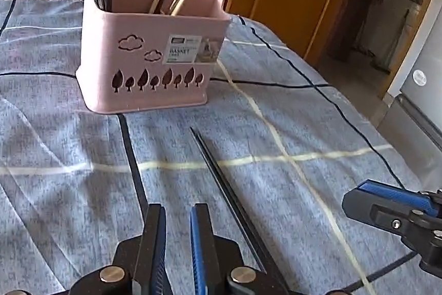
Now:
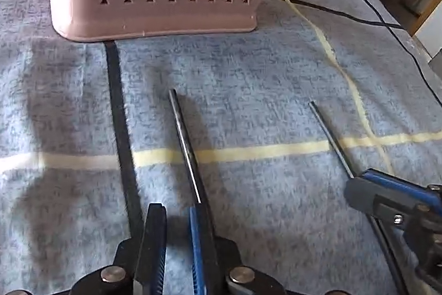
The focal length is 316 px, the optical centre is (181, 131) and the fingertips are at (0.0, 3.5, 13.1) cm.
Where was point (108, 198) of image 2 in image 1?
[126, 184]
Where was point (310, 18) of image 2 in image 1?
[246, 91]
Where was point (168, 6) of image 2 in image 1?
[151, 93]
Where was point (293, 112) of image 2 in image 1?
[228, 145]
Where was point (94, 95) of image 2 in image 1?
[115, 139]
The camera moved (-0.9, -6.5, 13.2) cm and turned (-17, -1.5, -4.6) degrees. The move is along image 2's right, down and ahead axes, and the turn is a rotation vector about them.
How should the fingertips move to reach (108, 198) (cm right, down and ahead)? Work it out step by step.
Match in image 1: (126, 184)
Lens distortion: small
With the camera's turn undone = (126, 184) rotated by (17, 1.5, 4.6) degrees = (134, 85)
Disparity in y = 85 − 198 = -113 px
Pixels from centre = 85 − 131 = -46 px
Depth = (focal length × move down − pixels from centre × move ahead) / disparity = (316 × (-6.5) − (-46) × 13.2) / (-113) = (-2054 − (-607.2)) / (-113) = -1446.8 / (-113) = 12.8 cm
Right of the camera = (x − centre x) × depth / focal length = (108 − 181) × 12.8 / 316 = -3.0 cm
Down from the camera = (y − centre y) × depth / focal length = (198 − 131) × 12.8 / 316 = 2.7 cm
From the fingertips = (right, down, depth) − fingertips = (-3.0, 2.7, 12.8) − (0.0, 3.5, 13.1) = (-3.0, -0.8, -0.3) cm
Would closing now pinch that exact spot? maybe
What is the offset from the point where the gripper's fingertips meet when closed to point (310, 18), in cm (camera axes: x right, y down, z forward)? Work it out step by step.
Match in image 1: (246, 91)
Lens distortion: too large to triangulate
Depth ≈ 25.6 cm
Right of the camera ≈ 11.7 cm
Down from the camera ≈ -10.3 cm
From the fingertips = (right, down, depth) − fingertips = (11.7, -10.3, 25.6) − (0.0, 3.5, 13.1) = (11.7, -13.8, 12.5) cm
Would closing now pinch that exact spot? no
